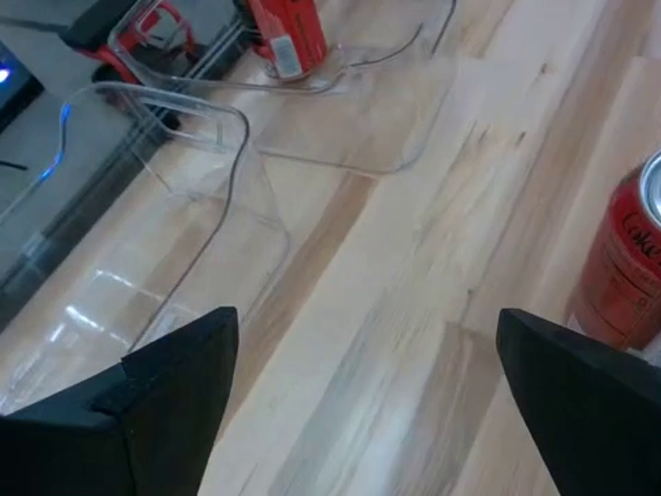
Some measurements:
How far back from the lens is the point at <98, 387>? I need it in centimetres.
Close to 6.6cm.
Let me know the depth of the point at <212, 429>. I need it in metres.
It's 0.091m away.
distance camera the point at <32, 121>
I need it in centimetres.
Estimated at 218.4cm.
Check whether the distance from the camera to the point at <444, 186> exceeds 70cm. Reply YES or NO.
NO
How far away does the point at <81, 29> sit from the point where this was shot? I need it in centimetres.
Its depth is about 175.7cm.
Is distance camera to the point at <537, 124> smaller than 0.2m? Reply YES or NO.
NO
